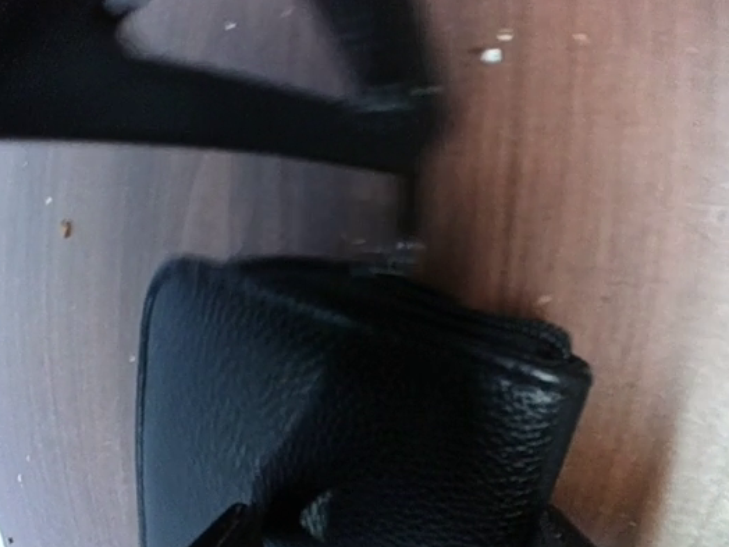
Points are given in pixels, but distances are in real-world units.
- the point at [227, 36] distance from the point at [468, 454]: 14.2 centimeters
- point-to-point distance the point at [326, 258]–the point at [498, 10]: 7.5 centimeters
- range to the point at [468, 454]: 8.3 centimeters
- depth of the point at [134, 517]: 18.7 centimeters
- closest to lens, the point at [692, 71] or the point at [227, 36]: the point at [692, 71]
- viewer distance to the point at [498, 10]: 9.5 centimeters
